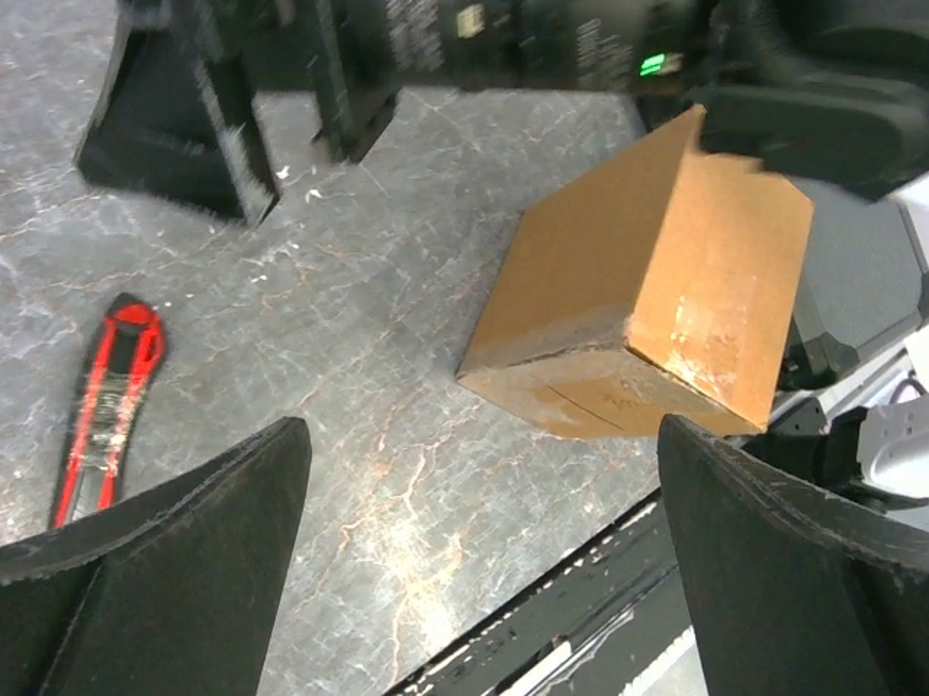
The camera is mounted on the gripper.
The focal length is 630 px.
Which side should the gripper move toward to decrease its distance from the box at x=630, y=332? right
How far should the box at x=630, y=332 move left/right, up/down and forward/back, in the camera's frame, to reach where the black-and-red tool handle at x=127, y=354 is? 27.8 cm to the left / 1.1 cm down / 4.4 cm forward
